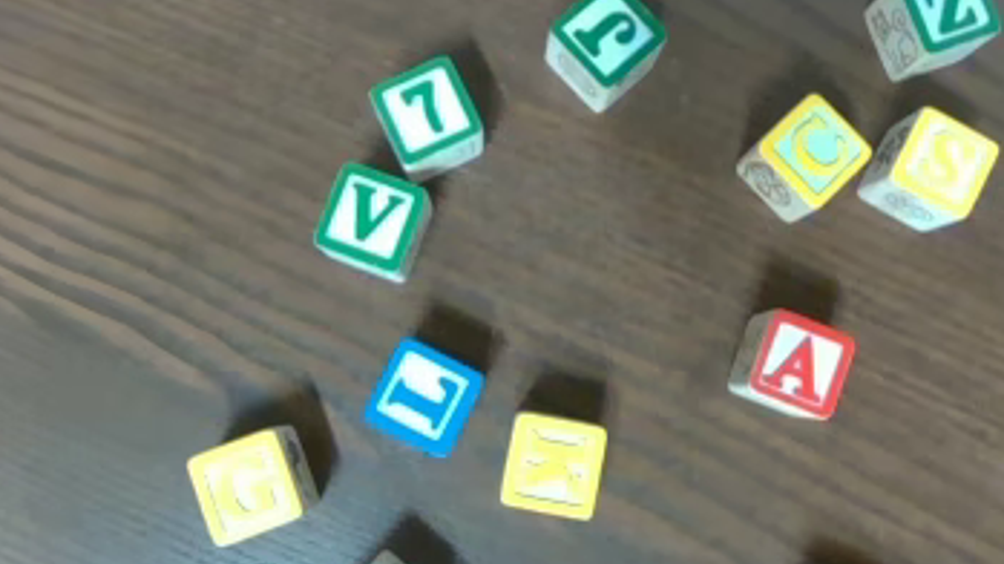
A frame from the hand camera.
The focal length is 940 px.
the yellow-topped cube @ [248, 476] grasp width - 0.036 meters.
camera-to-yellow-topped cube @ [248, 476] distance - 0.300 meters.
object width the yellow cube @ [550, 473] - 0.031 meters.
